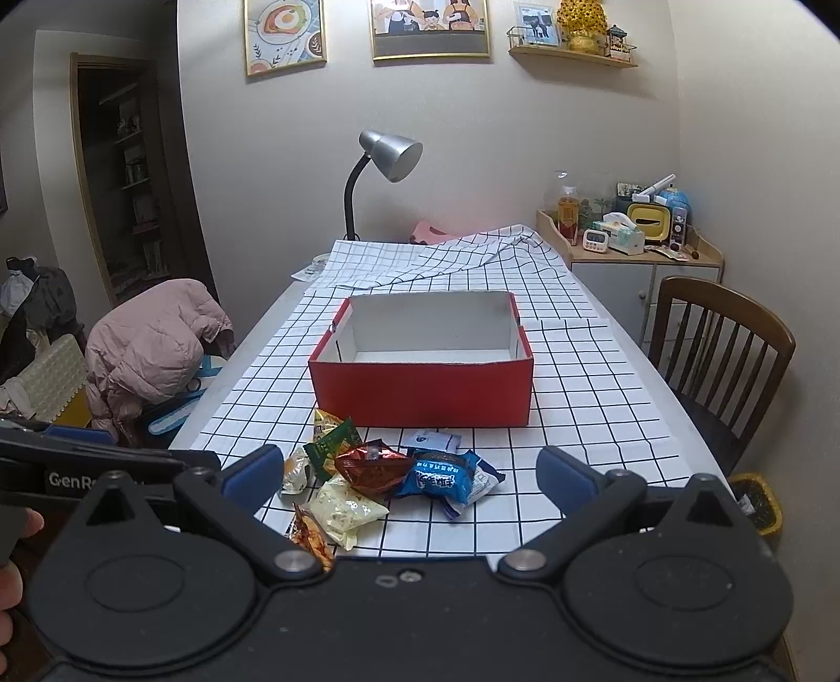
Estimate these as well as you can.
Operator: In a NumPy image array indexed as img[row, col] with row 0 at the top, is the row index of the grey desk lamp larger than that of the blue packet at 439,475?
Robot: no
Operator: When painting this scene from back to front, would the grey desk lamp be painted after the shiny red-brown packet at 371,467?
Robot: no
